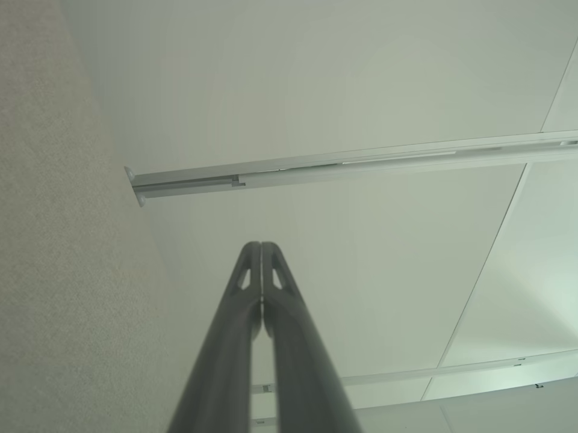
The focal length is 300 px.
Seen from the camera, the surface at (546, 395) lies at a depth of 1.42 m.
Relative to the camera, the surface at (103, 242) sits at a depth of 0.27 m.
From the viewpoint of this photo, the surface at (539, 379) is 1.48 m away.
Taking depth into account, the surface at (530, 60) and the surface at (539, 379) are 1.60 m apart.
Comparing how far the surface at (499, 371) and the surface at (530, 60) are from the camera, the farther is the surface at (499, 371).
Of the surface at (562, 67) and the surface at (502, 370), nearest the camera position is the surface at (562, 67).
